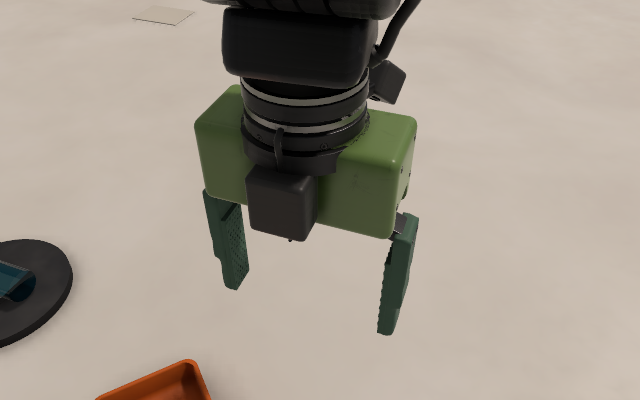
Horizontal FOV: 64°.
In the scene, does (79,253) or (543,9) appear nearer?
(79,253)

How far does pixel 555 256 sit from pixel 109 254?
0.566m

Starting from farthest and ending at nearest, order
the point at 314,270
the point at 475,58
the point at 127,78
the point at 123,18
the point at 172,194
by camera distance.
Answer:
the point at 123,18, the point at 475,58, the point at 127,78, the point at 172,194, the point at 314,270

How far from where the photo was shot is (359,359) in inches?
21.40

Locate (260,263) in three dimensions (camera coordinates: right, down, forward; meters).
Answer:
(-0.074, 0.079, 0.646)

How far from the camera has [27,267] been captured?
618 mm

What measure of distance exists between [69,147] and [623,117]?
94.0 centimetres

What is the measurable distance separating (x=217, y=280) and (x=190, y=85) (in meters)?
0.500

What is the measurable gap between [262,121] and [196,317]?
39.6 cm

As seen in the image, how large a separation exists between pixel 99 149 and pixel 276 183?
67.6cm

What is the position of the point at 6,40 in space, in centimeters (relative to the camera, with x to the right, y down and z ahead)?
(-69.6, -35.4, 114.8)

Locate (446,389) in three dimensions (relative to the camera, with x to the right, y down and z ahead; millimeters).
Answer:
(127, 190, 518)

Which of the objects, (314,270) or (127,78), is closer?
(314,270)

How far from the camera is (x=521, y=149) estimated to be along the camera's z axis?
831mm

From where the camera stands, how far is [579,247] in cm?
66.6

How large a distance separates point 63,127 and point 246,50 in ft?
2.539

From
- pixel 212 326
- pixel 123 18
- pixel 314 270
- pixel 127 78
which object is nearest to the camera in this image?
pixel 212 326

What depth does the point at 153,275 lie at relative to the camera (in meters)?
0.631

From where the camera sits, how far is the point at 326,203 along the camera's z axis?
27.2cm

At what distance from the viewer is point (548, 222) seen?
27.63 inches

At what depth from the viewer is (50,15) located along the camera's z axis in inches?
49.47

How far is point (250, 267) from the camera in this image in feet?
2.103
